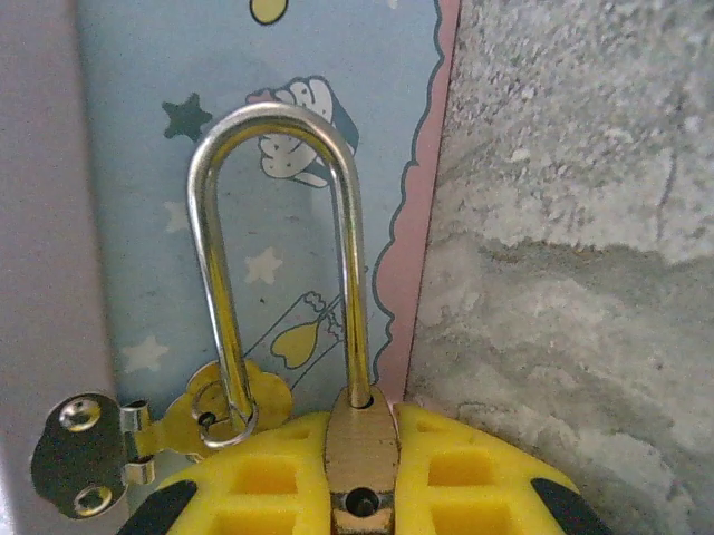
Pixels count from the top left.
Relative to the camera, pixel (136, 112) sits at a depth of 0.068 metres.
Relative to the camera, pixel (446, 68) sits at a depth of 0.080 metres.
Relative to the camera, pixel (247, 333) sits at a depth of 0.086 metres.
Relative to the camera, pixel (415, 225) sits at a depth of 0.093 metres.
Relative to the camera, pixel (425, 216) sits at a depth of 0.092 metres.
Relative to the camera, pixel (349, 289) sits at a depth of 0.078 metres.
